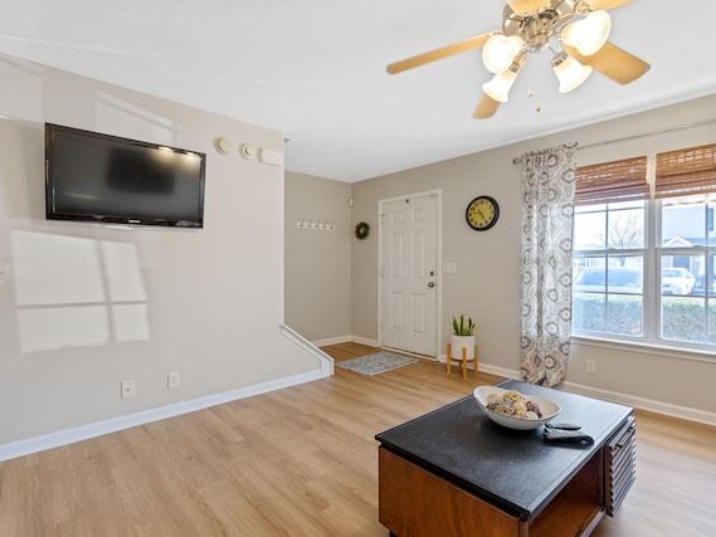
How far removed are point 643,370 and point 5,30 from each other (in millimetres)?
4857

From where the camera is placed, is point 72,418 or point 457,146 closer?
point 72,418

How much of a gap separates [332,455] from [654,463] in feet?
6.30

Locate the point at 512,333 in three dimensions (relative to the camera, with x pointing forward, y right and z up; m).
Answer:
(3.79, 1.57, -0.67)

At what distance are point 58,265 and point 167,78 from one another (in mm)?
1435

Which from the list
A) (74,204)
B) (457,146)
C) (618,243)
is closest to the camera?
(74,204)

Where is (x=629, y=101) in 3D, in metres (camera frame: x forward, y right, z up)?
(2.88, 2.07, 1.28)

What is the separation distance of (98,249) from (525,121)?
3.51 m

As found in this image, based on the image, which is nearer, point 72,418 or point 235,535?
point 235,535

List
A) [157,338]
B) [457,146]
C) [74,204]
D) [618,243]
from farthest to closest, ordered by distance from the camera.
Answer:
[457,146] > [618,243] > [157,338] > [74,204]

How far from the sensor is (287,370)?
350 centimetres

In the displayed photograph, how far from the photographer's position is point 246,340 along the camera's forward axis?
322 centimetres

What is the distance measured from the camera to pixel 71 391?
7.70 feet

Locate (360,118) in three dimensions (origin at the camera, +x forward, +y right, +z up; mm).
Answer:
(3146, 16, 1287)

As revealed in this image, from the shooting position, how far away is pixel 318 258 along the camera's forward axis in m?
5.12

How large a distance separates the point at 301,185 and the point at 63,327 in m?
3.20

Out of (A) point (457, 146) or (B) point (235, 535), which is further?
(A) point (457, 146)

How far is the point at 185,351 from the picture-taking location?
9.38ft

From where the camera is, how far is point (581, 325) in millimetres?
3439

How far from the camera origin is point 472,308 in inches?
163

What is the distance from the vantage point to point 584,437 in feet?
5.01

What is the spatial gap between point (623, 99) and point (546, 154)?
0.72 meters

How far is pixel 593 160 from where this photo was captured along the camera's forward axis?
329 centimetres
